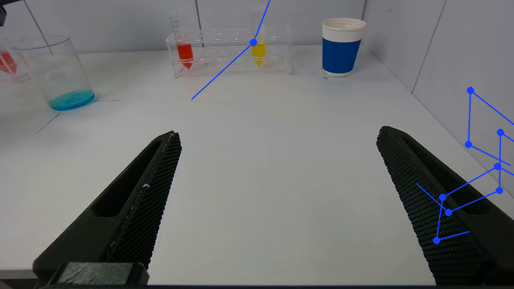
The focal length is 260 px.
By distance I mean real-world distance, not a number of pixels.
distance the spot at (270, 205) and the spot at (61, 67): 39.9 cm
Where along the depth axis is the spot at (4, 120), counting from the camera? 42.2 cm
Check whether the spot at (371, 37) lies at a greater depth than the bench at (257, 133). Yes
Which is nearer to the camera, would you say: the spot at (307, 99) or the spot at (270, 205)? The spot at (270, 205)
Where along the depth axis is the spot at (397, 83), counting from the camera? 47.4 cm
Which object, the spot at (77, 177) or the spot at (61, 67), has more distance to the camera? The spot at (61, 67)
